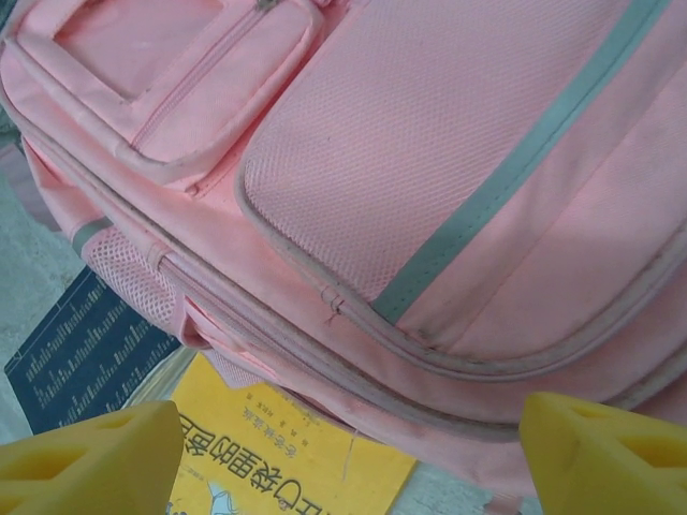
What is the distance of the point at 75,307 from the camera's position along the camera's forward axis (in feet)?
1.057

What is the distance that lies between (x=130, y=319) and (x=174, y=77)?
0.179 meters

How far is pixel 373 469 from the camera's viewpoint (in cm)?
21.1

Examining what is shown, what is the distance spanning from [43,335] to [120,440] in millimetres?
326

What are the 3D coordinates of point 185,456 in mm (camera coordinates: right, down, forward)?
(-94, 117, 245)

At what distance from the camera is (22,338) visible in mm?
342

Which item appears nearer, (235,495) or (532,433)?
(532,433)

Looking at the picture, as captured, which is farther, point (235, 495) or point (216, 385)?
point (216, 385)

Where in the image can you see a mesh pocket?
(123, 269)

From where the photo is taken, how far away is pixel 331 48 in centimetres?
17.7

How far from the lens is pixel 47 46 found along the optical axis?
0.219m

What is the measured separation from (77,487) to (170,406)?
3.0 centimetres

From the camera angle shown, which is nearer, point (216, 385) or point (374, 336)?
point (374, 336)

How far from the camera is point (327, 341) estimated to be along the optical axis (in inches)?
5.97

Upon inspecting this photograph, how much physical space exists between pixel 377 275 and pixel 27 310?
35.2 centimetres

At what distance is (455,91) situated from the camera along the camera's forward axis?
6.18 inches

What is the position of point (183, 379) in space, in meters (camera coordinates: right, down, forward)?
(-0.100, 0.075, 0.258)

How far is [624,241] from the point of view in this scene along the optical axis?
0.132 metres
